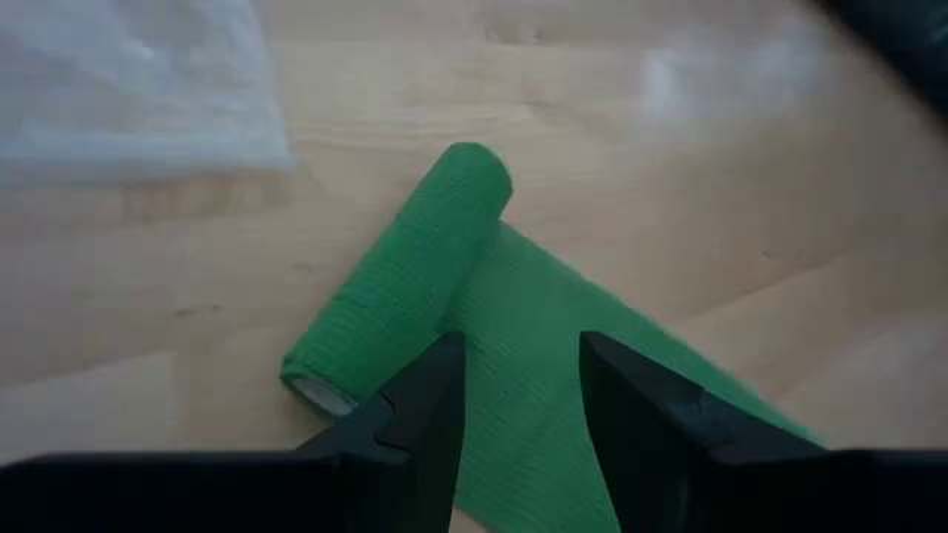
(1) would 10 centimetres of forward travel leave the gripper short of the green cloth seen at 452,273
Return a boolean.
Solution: false
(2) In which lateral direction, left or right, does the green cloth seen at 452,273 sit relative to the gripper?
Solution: left
